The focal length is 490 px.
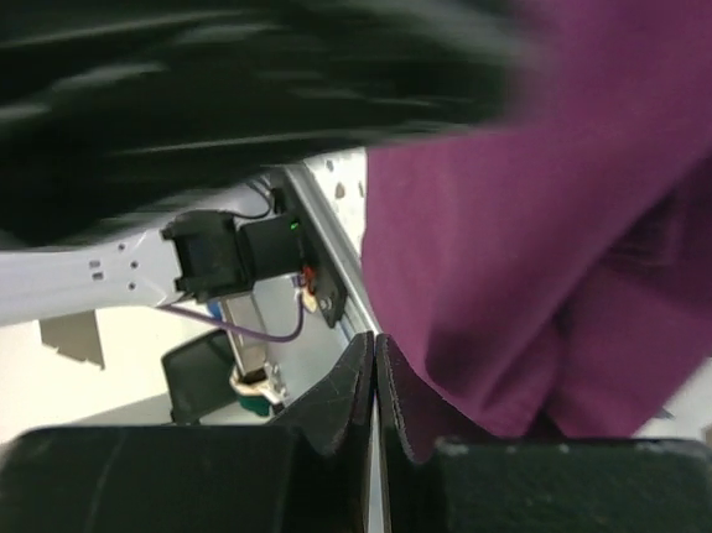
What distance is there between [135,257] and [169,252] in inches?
1.12

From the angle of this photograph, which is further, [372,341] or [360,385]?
[372,341]

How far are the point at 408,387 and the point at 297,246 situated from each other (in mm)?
428

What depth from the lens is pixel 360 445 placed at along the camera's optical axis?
7.7 cm

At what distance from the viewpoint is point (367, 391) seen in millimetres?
94

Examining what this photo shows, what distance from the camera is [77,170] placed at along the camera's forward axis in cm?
7.6

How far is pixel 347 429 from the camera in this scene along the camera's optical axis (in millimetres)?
75

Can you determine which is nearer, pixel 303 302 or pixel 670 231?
pixel 670 231

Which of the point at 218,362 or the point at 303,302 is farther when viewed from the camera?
the point at 218,362

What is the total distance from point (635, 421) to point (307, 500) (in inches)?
6.41

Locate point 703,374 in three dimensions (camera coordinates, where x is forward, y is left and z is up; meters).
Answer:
(0.160, -0.120, -0.037)

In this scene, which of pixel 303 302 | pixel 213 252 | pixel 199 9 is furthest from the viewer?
pixel 303 302

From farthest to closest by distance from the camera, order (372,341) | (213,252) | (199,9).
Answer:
(213,252), (372,341), (199,9)

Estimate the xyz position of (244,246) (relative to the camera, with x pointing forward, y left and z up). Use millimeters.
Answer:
(495, 111, 19)

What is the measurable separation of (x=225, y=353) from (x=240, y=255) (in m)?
2.219

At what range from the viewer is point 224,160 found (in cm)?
7.3

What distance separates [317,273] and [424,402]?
1.387 ft

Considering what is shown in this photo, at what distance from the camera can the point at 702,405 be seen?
0.535 feet

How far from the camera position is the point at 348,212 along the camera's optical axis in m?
0.419

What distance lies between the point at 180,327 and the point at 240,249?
7.511 ft

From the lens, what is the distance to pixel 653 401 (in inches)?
6.19

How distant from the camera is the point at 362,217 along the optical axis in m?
0.395

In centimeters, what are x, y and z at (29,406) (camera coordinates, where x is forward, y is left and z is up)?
(223.2, 148.1, -63.5)
